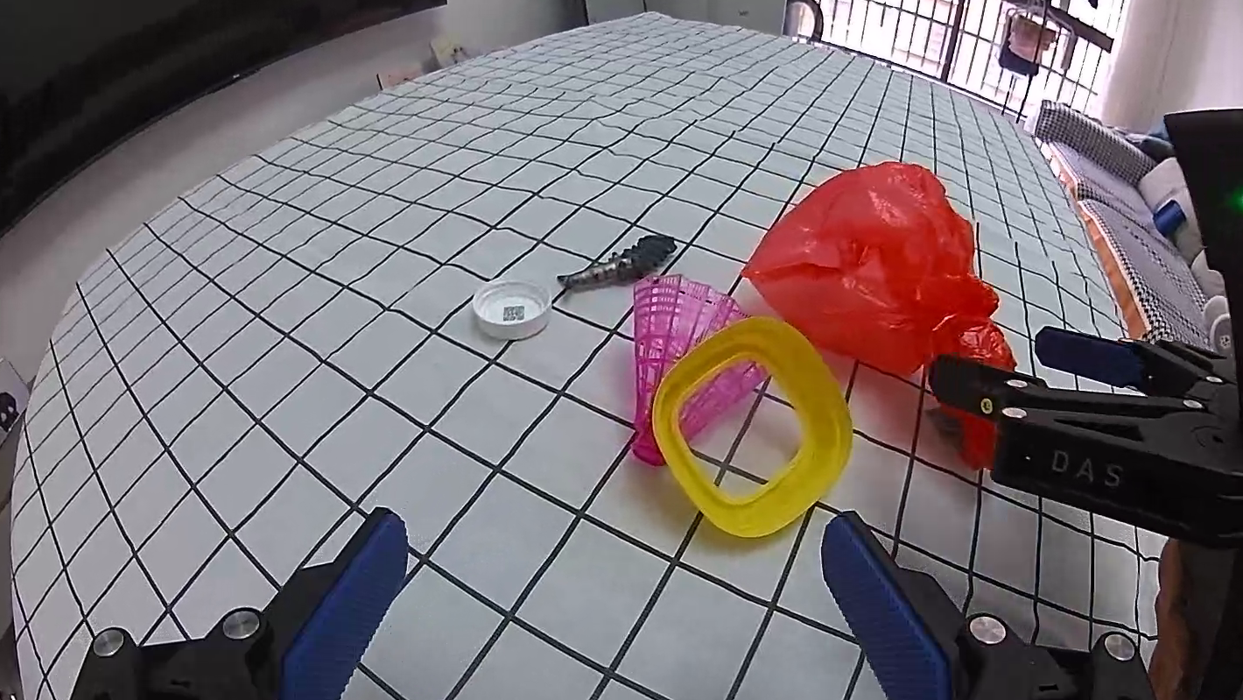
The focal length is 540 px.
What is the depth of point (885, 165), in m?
0.208
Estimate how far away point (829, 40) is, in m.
3.111
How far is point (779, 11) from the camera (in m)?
1.815
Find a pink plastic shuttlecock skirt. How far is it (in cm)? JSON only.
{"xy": [676, 311], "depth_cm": 21.5}
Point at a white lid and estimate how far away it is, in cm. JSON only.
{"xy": [510, 311], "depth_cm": 27.2}
